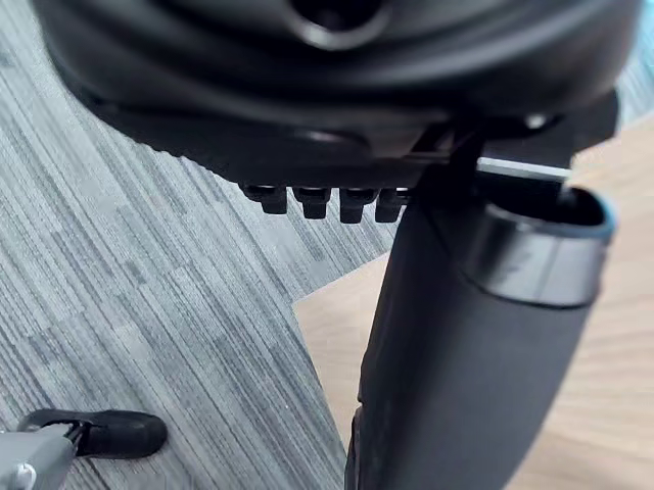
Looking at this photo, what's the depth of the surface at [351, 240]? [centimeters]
It's 79.0 cm away.
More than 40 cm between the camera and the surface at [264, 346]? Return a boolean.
true
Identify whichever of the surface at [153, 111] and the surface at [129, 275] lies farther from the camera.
That's the surface at [129, 275].
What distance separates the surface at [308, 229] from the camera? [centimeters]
About 73.7 cm.
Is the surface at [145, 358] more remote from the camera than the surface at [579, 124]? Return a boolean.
true
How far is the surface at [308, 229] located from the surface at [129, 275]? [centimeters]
Straight line: 37.0 cm.
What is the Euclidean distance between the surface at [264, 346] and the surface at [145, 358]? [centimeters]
I get 20.4 cm.
